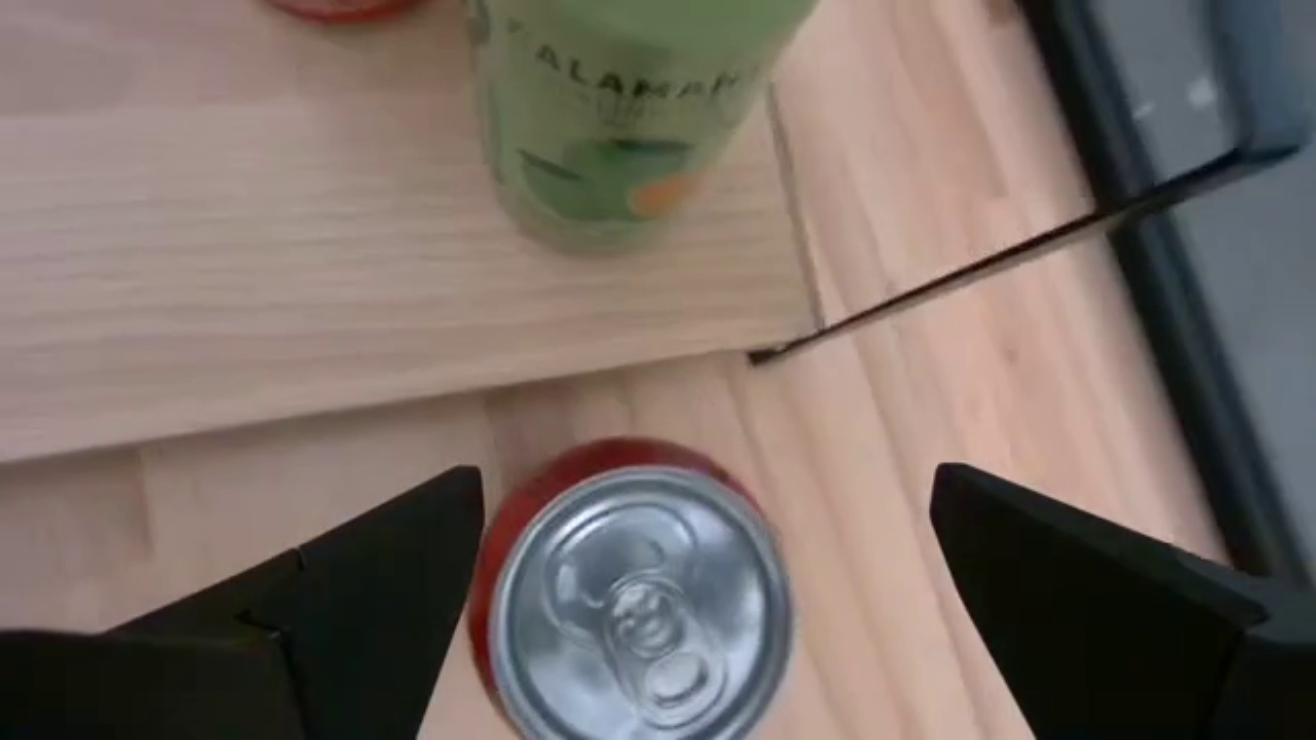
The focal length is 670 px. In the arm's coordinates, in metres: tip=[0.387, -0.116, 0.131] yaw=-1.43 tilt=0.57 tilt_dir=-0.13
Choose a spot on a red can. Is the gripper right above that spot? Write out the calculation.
Red can: at (640, 599)
Going straight down, the gripper lands at: (700, 488)
Offset right in the picture ≈ -0.011 m
Offset up in the picture ≈ -0.019 m
Picture right, in the arm's axes = (cos(yaw), sin(yaw)) = (cos(-1.43), sin(-1.43)) = (0.140, -0.990)
Picture up, in the arm's axes = (-sin(yaw), cos(yaw)) = (0.990, 0.140)
Move = offset right × picture right + offset up × picture up = -0.011 × (0.140, -0.990) + (-0.019) × (0.990, 0.140) = (-0.020, 0.008) m
Goal = tip + move = (0.387, -0.116) + (-0.020, 0.008) = (0.367, -0.108) m
Distance to move = √((-0.020)² + 0.008²) = 0.022 m
Lined up (within 0.02 m)? 0.022 ≥ 0.02, so no
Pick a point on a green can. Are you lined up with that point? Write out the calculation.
Green can: at (619, 103)
Going straight down, the gripper lands at: (700, 488)
Offset right in the picture ≈ -0.018 m
Offset up in the picture ≈ 0.068 m
Picture right, in the arm's axes = (cos(yaw), sin(yaw)) = (cos(-1.43), sin(-1.43)) = (0.140, -0.990)
Picture up, in the arm's axes = (-sin(yaw), cos(yaw)) = (0.990, 0.140)
Move = offset right × picture right + offset up × picture up = -0.018 × (0.140, -0.990) + 0.068 × (0.990, 0.140) = (0.065, 0.027) m
Goal = tip + move = (0.387, -0.116) + (0.065, 0.027) = (0.452, -0.089) m
Distance to move = √(0.065² + 0.027²) = 0.070 m
Lined up (within 0.02 m)? 0.070 ≥ 0.02, so no
